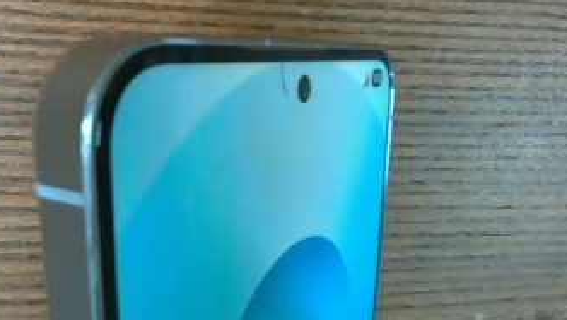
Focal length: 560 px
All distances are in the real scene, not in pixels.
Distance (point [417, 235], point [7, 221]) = 7.9 cm.
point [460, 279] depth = 12.2 cm.
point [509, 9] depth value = 11.4 cm.
